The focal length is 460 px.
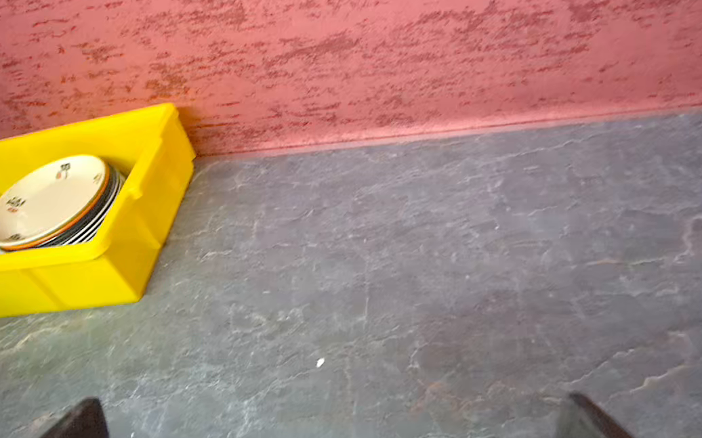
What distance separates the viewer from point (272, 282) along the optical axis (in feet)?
1.568

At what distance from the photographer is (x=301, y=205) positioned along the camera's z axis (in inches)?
21.44

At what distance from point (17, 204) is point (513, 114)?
2.132ft

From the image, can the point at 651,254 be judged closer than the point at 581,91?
Yes

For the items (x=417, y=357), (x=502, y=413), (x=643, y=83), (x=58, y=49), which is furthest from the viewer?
(x=58, y=49)

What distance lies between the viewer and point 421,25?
1.652 feet

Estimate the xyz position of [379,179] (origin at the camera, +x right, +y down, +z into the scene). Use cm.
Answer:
(3.3, -4.7, 54.6)

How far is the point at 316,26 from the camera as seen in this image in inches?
20.39

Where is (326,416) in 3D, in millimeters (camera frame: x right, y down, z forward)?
(-21, 143, 377)

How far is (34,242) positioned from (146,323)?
0.561 feet

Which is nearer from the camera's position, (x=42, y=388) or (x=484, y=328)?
(x=484, y=328)

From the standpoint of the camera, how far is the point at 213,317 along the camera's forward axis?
0.464 meters

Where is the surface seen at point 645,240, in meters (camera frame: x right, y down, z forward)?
(0.254, 0.014, 0.417)

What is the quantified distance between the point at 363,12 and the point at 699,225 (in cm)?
37.3

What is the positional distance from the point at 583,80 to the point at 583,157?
0.097m

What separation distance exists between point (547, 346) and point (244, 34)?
1.466ft

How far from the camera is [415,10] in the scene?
49.2cm

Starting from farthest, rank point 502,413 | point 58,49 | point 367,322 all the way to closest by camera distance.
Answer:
point 58,49 → point 367,322 → point 502,413

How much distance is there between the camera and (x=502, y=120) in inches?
22.53

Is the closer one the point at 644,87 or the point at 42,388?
the point at 42,388

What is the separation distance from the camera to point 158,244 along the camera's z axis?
532 millimetres

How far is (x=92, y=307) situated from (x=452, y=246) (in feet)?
1.307

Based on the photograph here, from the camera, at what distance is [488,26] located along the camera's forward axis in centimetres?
49.7
